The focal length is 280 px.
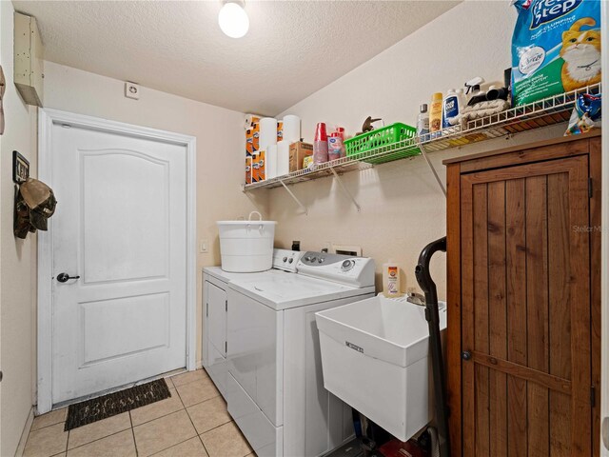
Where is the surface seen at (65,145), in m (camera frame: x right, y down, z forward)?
(-1.73, -0.60, 2.06)

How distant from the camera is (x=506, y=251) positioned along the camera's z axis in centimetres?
93

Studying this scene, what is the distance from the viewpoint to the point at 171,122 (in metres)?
2.45

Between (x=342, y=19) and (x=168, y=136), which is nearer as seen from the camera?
(x=342, y=19)

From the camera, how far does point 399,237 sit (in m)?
1.69

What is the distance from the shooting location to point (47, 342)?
6.49 ft

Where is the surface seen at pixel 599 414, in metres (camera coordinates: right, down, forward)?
(0.77, 0.48, 0.74)

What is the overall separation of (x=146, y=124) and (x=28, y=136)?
754mm

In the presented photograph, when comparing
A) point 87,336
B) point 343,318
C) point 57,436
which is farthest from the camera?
point 87,336

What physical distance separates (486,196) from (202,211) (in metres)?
2.25

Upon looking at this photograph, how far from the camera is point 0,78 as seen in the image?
1156 millimetres

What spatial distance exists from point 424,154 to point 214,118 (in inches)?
80.5

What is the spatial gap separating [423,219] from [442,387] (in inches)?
32.6

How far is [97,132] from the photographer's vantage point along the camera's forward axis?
218cm

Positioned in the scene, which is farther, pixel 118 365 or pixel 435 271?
pixel 118 365

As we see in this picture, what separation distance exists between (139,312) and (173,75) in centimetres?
189

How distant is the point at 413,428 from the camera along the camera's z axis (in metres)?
1.08

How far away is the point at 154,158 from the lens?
2402mm

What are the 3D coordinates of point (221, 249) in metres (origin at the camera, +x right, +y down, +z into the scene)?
(-0.68, 0.18, 2.33)

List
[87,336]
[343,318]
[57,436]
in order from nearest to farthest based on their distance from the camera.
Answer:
1. [343,318]
2. [57,436]
3. [87,336]

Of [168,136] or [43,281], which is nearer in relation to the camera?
[43,281]

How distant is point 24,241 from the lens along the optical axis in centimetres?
170

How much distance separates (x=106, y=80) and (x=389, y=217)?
233cm
